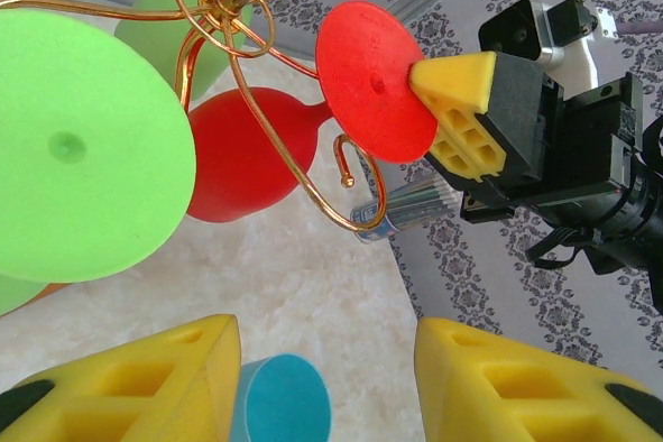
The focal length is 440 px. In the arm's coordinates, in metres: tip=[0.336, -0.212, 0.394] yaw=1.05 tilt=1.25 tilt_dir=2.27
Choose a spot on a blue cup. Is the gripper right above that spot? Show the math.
Blue cup: at (283, 397)
Going straight down, the gripper lands: below the picture
Error right in the picture ≈ 0.191 m
Error up in the picture ≈ 0.044 m
Picture right, in the arm's axes = (cos(yaw), sin(yaw)) = (cos(1.05), sin(1.05)) = (0.498, 0.867)
Picture up, in the arm's axes = (-sin(yaw), cos(yaw)) = (-0.867, 0.498)
Move = error right · picture right + error up · picture up = 0.191 · (0.498, 0.867) + 0.044 · (-0.867, 0.498) = (0.057, 0.188) m
Goal = tip + move = (0.336, -0.212) + (0.057, 0.188) = (0.393, -0.024) m
Length of the move = √(0.057² + 0.188²) = 0.196 m
Lined up (within 0.02 m)? 0.196 ≥ 0.02, so no
